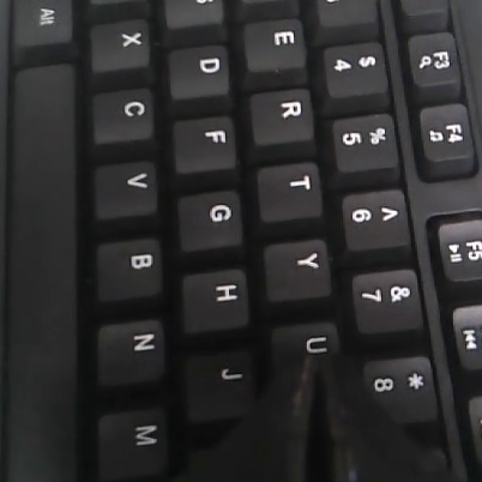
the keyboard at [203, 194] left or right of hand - left
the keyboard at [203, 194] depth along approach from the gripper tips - 3 cm
